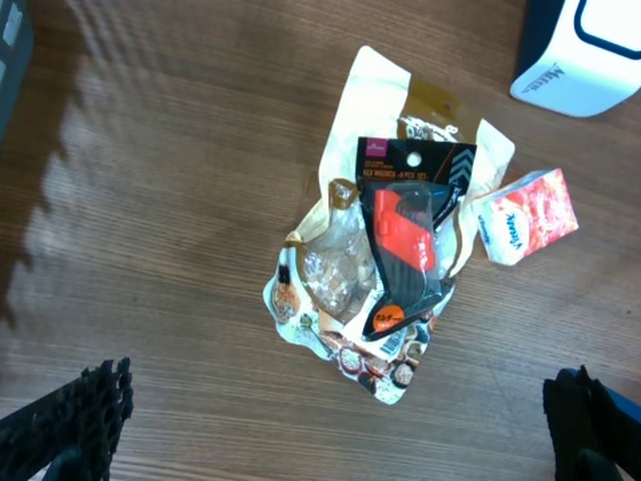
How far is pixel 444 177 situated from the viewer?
293mm

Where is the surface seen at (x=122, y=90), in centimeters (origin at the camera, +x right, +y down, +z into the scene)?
(-13.5, -10.2, 29.8)

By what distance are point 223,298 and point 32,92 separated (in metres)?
0.183

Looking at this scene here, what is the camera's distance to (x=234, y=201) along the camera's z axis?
0.310 meters

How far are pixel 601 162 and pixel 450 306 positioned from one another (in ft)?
0.639

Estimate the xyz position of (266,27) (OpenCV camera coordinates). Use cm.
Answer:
(-4.0, -15.7, 32.0)

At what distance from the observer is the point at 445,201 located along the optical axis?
0.947 feet

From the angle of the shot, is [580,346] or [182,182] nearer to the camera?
[182,182]

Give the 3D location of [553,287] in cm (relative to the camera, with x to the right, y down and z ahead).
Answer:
(19.9, 4.0, 36.1)

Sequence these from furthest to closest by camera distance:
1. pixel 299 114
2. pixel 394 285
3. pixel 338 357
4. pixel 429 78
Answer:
1. pixel 429 78
2. pixel 299 114
3. pixel 338 357
4. pixel 394 285

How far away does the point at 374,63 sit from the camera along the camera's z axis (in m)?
0.309

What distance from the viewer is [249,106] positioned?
31.5 cm

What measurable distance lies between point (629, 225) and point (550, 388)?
0.370 metres

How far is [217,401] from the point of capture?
0.302 m

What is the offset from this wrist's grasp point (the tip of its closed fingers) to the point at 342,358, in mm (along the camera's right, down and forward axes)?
(13, 49, 208)

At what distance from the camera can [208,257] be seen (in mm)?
305

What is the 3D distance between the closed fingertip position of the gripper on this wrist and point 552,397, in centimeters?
4.8

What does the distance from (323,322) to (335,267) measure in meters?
0.038

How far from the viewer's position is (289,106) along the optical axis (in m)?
0.321

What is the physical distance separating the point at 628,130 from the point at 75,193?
0.458 m

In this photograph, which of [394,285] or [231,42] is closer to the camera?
[394,285]

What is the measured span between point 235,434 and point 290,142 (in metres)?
0.212

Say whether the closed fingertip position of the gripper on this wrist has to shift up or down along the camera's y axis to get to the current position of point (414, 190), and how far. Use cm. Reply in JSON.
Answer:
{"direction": "up", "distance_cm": 6.8}

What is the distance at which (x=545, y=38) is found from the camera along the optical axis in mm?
311

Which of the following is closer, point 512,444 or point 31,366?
point 31,366

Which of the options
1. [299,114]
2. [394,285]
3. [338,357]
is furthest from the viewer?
[299,114]

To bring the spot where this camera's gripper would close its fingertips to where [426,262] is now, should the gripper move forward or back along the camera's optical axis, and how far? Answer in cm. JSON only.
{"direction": "forward", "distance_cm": 17.5}
